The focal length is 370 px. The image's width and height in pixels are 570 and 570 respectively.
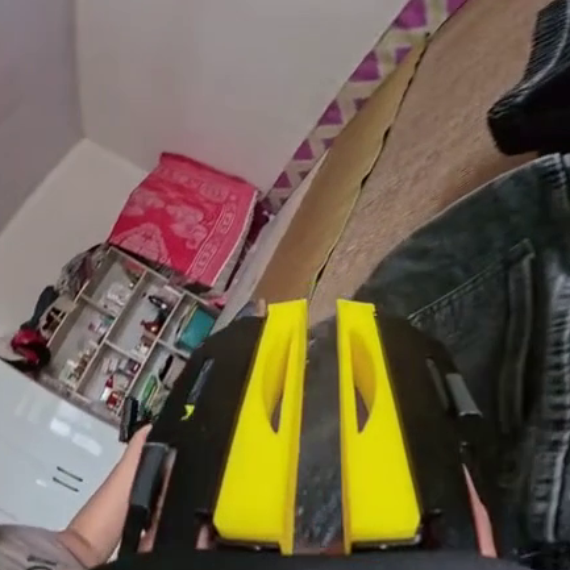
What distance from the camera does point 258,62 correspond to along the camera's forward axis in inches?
122.97

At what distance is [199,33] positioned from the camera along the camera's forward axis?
304.6 centimetres

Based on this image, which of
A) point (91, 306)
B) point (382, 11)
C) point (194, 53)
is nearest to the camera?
point (382, 11)

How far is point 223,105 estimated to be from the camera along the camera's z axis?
3.754 meters

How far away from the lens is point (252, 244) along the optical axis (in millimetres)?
4753

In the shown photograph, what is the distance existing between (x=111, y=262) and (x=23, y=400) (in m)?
2.120

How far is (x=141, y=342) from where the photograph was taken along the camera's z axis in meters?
4.698

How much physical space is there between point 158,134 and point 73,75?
1387 millimetres

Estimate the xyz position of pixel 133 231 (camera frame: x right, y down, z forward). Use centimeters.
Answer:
(-190.6, -68.9, 449.6)

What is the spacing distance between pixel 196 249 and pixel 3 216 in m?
2.879

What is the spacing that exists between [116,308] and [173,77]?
2.899 meters

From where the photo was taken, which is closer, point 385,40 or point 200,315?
point 385,40

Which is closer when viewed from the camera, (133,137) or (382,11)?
(382,11)

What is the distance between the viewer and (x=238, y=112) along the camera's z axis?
147.51 inches

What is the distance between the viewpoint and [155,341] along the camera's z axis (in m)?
4.682

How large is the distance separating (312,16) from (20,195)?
14.497ft

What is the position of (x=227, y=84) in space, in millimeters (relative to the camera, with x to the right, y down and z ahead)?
(-613, -2016, 3483)

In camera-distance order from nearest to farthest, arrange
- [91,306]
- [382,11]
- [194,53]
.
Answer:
[382,11] < [194,53] < [91,306]

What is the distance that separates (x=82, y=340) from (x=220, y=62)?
3.698 metres

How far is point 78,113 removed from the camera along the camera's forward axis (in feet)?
14.981

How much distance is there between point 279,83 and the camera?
127.68 inches

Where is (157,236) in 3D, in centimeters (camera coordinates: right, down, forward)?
(-159.1, -61.4, 450.9)

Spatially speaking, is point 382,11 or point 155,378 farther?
point 155,378
